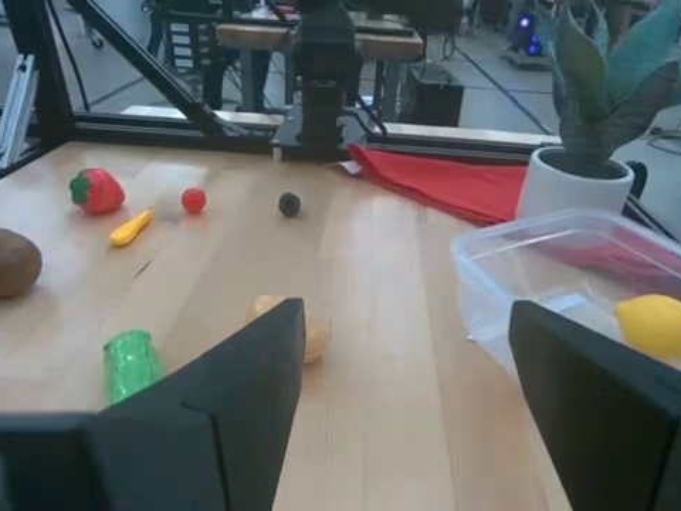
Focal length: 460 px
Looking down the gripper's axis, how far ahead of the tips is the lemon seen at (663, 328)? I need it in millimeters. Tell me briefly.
That'd be 176 mm.

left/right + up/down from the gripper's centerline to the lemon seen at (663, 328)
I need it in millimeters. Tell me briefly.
Approximately 198 mm to the right and 103 mm down.

